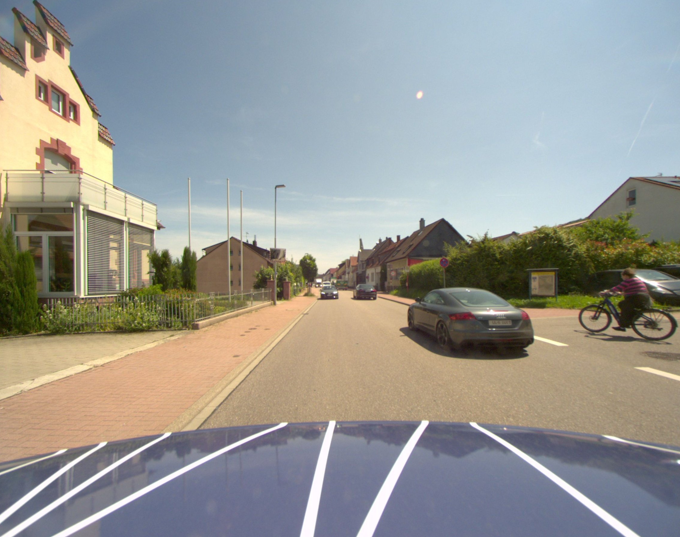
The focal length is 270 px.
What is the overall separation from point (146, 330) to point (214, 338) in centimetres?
243

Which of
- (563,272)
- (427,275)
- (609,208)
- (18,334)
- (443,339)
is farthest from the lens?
(609,208)

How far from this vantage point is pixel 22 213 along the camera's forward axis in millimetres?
9593

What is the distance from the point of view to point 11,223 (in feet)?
31.5

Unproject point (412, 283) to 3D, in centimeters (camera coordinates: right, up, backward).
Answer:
(725, -151, -2754)

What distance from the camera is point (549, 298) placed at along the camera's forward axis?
13203 millimetres

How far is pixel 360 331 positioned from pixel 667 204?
43752mm

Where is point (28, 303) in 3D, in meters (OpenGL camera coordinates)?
(-9.93, -1.10, -8.44)

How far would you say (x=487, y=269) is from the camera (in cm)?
1589

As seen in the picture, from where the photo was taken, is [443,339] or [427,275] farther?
[427,275]

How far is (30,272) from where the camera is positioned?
8.61m

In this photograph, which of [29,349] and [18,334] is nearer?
[29,349]

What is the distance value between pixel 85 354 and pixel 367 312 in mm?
11612

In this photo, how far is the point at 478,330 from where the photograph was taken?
15.7 feet

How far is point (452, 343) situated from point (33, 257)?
537 inches

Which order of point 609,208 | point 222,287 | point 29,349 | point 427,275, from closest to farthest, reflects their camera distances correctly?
point 29,349, point 427,275, point 609,208, point 222,287

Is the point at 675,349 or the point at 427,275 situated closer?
the point at 675,349

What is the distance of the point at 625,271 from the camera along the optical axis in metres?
15.2

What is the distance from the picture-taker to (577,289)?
601 inches

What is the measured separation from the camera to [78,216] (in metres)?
9.74

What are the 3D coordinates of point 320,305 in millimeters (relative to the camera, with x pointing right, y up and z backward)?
(-1451, -2785, -20339)

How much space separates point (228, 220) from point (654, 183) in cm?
4700

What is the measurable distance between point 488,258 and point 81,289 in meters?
19.2
